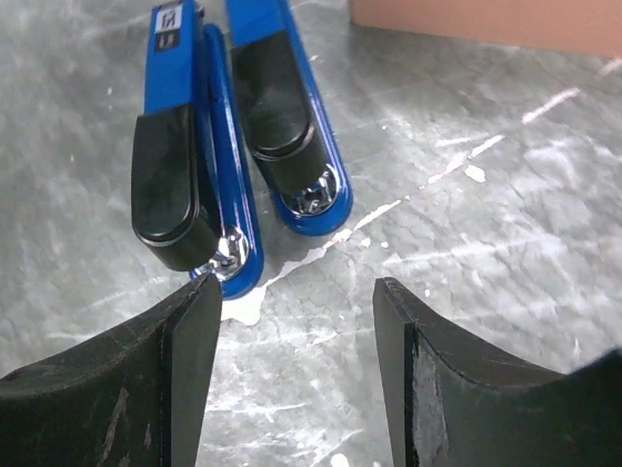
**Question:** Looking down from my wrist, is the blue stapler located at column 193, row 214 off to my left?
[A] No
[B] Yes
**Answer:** B

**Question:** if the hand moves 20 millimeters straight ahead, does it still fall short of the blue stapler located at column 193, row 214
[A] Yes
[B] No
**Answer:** A

